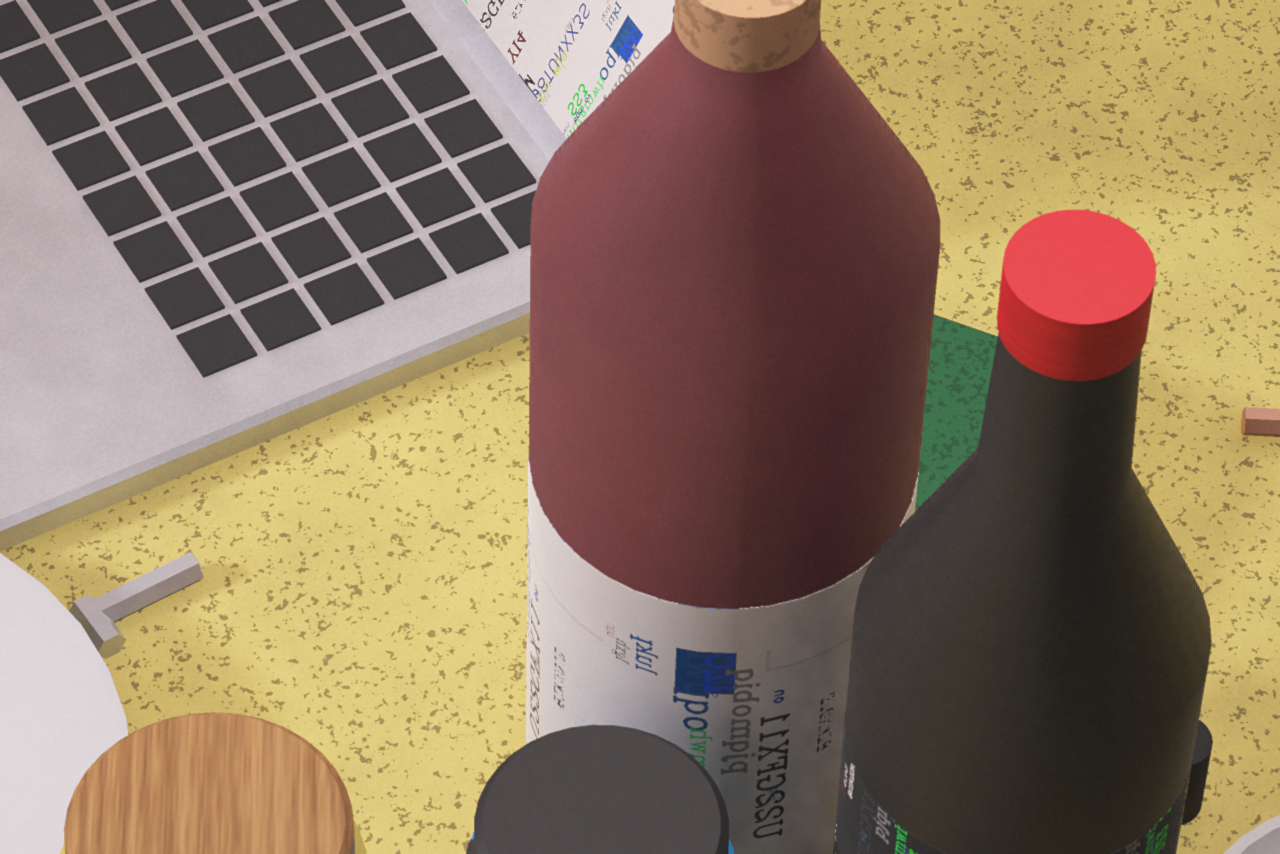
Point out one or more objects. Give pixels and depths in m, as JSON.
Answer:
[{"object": "hex key", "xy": [132, 601], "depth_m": 1.330}]

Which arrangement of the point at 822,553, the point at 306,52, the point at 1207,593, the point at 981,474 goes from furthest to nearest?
the point at 306,52, the point at 1207,593, the point at 822,553, the point at 981,474

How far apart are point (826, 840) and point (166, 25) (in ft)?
1.162

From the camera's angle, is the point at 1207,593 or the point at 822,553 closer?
the point at 822,553

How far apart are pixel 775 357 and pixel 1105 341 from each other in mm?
96

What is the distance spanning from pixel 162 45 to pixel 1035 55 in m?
0.246

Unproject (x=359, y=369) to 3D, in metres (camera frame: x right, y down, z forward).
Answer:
(-0.074, -0.015, 1.374)

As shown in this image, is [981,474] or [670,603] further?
[670,603]

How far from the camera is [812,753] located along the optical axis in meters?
1.195

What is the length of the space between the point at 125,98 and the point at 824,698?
348mm

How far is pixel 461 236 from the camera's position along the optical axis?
1403 mm

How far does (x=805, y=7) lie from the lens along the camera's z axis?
1.048 meters

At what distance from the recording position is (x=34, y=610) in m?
1.307

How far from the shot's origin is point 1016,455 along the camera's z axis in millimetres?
1041

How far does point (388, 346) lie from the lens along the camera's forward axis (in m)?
1.379

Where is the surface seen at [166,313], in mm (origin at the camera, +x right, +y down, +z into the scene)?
(-126, -30, 1384)

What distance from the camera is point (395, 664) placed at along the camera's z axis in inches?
52.22

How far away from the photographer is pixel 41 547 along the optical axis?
1.348 meters
